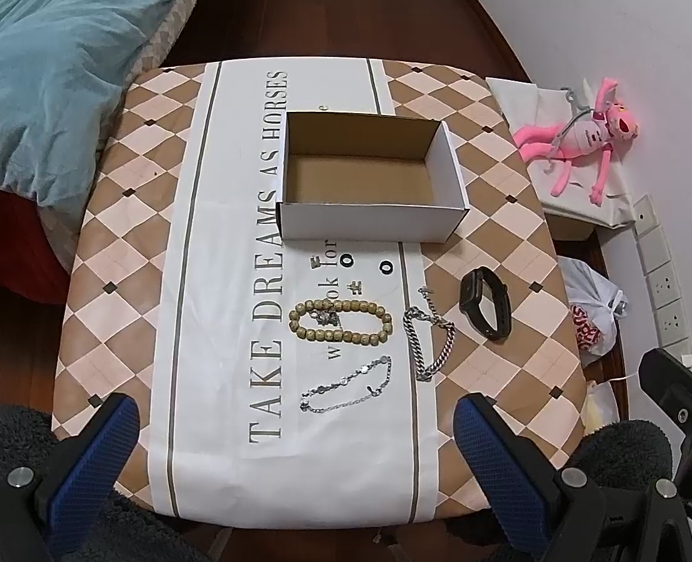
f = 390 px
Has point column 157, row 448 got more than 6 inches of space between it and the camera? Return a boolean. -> True
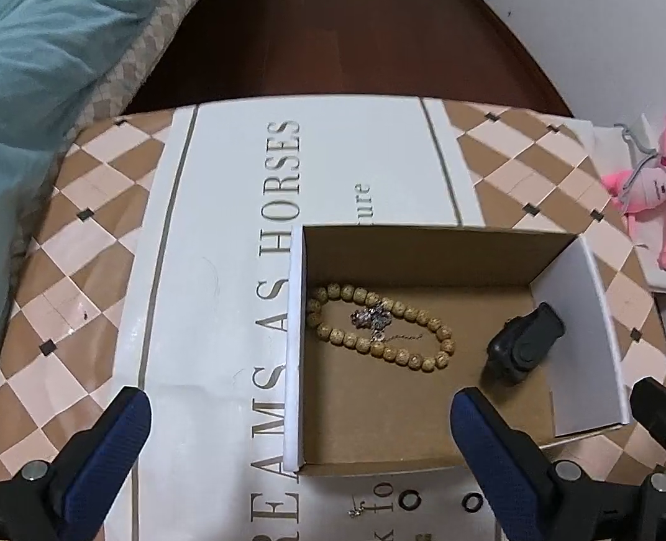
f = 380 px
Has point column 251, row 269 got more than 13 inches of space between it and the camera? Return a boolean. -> False
